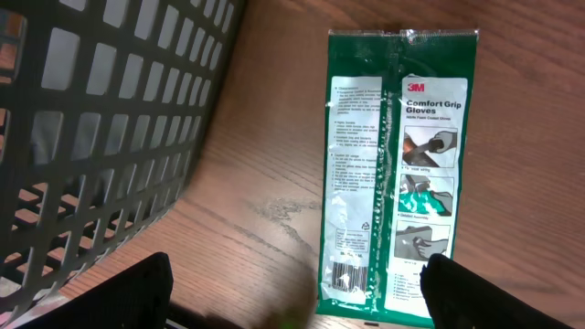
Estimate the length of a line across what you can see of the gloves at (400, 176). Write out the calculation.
True size ≈ 13.0 cm
Edges: (323, 173), (461, 180)
Apparent size = √((461 − 323)² + (180 − 173)²) = 138 px
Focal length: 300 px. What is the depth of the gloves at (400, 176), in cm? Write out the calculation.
Distance = focal length × true size / apparent size = 300 × 13.0 / 138 = 28.3 cm
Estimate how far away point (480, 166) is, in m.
0.30
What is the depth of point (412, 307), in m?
0.30
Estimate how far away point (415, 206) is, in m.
0.28
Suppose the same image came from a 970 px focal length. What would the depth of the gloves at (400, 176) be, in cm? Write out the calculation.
Distance = focal length × true size / apparent size = 970 × 13.0 / 138 = 91.4 cm
